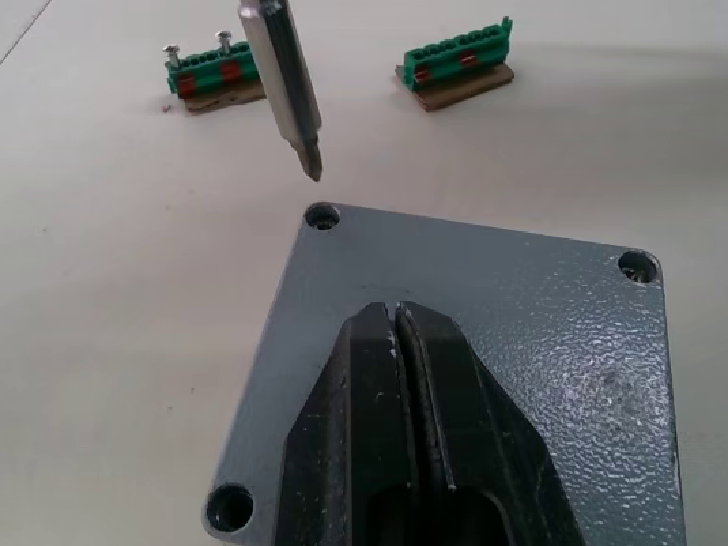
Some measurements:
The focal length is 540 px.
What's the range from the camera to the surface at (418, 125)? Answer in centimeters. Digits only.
22.1
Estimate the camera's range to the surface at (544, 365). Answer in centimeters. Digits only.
10.0
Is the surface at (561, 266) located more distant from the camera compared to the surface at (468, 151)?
No
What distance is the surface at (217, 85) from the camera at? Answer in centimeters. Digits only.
21.4
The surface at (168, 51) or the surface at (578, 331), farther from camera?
surface at (168, 51)
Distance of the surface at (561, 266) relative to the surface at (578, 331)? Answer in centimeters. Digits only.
1.6
